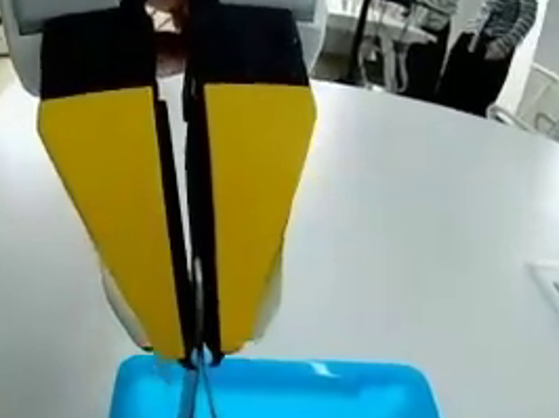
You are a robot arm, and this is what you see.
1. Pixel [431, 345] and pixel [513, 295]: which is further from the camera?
Probably pixel [513, 295].
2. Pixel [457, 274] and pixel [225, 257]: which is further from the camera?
Probably pixel [457, 274].
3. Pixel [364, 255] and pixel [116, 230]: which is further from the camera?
Probably pixel [364, 255].
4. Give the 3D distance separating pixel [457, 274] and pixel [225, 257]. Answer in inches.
About 11.6 inches, straight-line.
